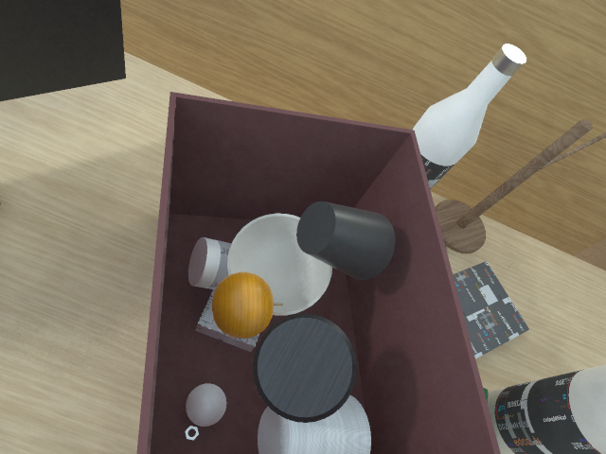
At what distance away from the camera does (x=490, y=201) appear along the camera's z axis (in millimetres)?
639

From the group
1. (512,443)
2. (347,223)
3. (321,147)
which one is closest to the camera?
(347,223)

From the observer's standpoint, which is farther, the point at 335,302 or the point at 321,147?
the point at 335,302

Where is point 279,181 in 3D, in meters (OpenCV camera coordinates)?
(-0.029, -0.057, 0.527)

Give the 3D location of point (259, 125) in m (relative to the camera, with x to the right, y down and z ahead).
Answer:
(-0.044, -0.105, 0.436)

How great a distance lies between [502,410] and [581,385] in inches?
4.63

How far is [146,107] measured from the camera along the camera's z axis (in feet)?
2.135

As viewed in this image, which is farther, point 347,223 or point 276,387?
point 347,223

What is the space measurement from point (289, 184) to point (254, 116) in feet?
0.425

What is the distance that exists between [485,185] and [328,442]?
32.60 inches

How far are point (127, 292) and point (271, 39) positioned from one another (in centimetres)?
60.3

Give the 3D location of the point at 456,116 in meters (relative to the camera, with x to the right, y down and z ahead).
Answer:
(0.186, -0.133, 0.511)

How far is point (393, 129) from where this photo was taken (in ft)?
1.514

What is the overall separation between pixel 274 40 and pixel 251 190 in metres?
0.468

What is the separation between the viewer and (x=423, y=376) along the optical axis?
412 mm

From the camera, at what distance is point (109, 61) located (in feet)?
1.660

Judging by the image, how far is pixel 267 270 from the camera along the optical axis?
1.540ft

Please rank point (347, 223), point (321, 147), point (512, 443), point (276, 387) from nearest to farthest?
point (276, 387)
point (347, 223)
point (321, 147)
point (512, 443)

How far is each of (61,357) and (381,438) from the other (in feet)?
1.198

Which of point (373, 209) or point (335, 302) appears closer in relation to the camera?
point (373, 209)

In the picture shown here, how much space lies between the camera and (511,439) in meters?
0.507

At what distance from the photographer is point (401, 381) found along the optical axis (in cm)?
44.8

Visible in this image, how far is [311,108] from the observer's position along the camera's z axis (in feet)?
3.214
